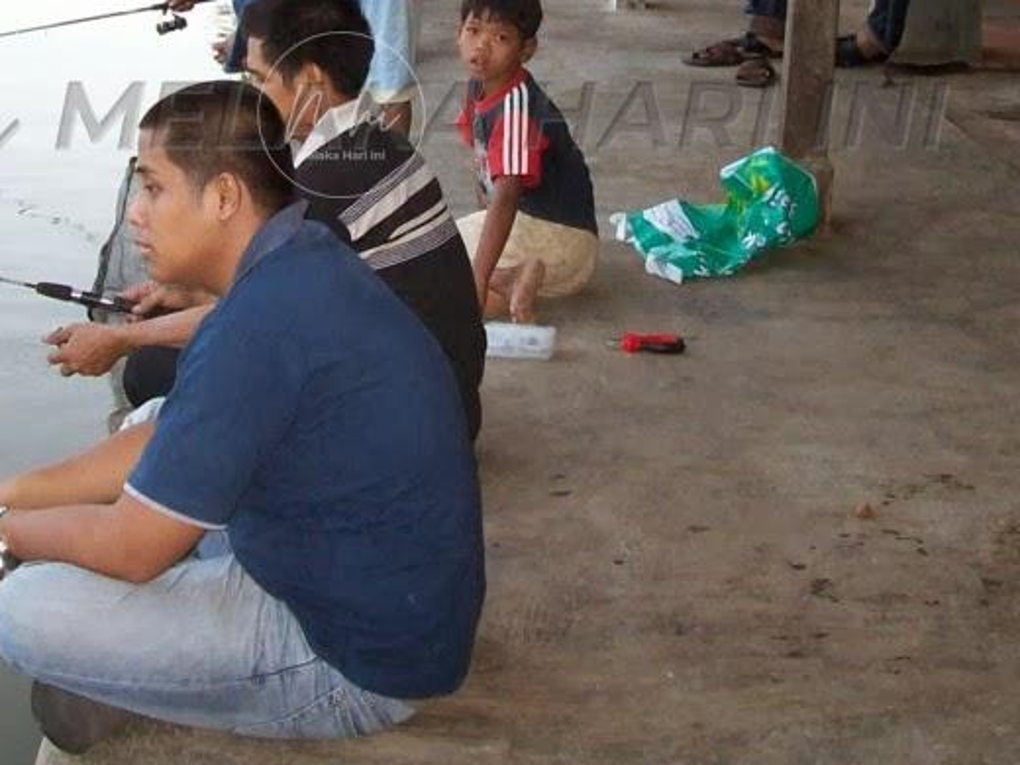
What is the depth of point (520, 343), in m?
4.680
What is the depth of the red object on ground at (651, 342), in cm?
472.7
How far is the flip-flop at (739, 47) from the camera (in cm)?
762.9
